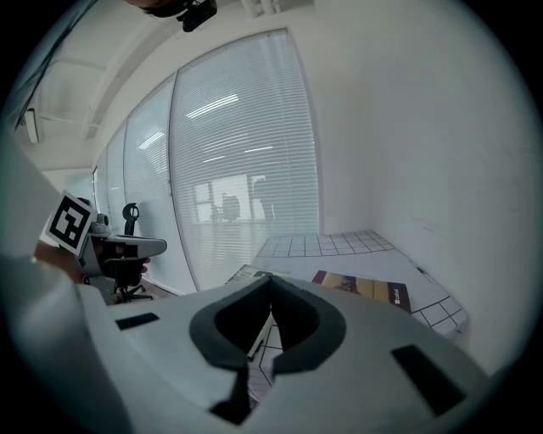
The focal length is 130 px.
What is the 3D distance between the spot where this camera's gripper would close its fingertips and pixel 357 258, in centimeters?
45.1

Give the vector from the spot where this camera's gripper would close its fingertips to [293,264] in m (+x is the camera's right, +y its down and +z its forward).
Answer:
(0.089, 0.130, 0.341)

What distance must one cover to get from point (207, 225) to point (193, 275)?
1.843ft

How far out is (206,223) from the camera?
2.810 feet

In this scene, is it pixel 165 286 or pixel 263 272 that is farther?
pixel 165 286

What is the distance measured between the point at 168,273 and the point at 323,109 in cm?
193.8

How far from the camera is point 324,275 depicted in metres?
0.319

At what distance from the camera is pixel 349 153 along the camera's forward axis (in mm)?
558

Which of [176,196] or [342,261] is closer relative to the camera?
[342,261]

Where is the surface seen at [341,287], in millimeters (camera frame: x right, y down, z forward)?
(168, 175, 261)

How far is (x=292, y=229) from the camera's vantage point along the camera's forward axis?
732mm

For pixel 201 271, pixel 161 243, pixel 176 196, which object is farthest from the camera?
pixel 201 271

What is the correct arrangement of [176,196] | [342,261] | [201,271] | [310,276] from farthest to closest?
1. [201,271]
2. [176,196]
3. [342,261]
4. [310,276]

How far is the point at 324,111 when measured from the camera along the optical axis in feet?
1.773

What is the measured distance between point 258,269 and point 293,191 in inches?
18.10

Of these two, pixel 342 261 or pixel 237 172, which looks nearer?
pixel 342 261

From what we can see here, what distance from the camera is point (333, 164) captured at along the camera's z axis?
59.2cm

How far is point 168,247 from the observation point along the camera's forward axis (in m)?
1.004

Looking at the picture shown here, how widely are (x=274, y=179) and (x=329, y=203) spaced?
32.5cm

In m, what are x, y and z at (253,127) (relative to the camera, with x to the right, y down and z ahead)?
(-0.106, -0.510, 0.660)

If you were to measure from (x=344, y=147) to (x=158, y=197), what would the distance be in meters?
1.430

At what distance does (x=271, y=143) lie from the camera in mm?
659

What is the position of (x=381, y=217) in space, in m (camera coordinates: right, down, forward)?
(0.525, 0.012, 0.503)

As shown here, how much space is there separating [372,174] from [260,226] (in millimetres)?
686

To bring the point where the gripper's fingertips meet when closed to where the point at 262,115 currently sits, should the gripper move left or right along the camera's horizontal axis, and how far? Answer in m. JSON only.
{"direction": "left", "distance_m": 0.044}

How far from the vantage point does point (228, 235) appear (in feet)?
2.737

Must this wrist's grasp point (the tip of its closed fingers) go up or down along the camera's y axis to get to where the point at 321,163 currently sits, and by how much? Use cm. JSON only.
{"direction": "up", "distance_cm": 31.9}
